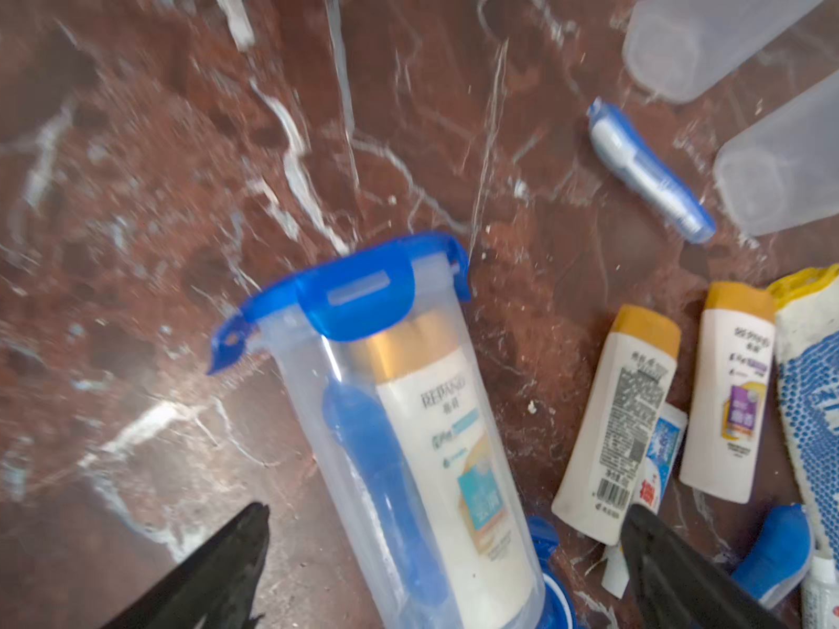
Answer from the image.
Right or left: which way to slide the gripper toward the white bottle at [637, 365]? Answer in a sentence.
To center on the white bottle at [637, 365], the arm must translate right.
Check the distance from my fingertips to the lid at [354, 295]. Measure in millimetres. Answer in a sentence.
The gap between the jaw tips and the lid at [354, 295] is about 63 millimetres.
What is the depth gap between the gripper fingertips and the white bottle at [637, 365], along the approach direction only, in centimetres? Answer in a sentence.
The forward distance from the fingertips along the gripper's pointing direction to the white bottle at [637, 365] is 10.1 centimetres.
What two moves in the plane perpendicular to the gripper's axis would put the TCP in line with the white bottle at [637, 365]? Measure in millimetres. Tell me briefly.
It's 106 millimetres right and 21 millimetres down.
